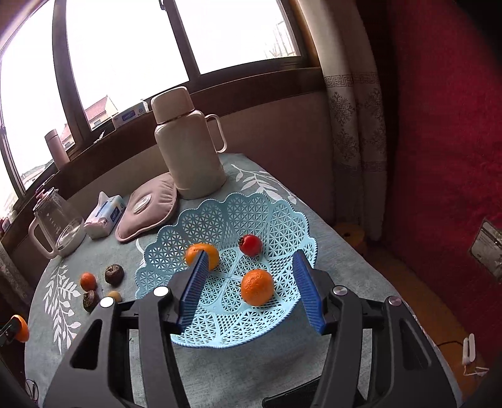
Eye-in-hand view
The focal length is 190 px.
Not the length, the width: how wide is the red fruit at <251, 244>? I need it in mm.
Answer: 34 mm
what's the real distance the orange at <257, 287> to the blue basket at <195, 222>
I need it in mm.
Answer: 151 mm
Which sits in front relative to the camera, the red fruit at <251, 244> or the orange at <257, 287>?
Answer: The orange
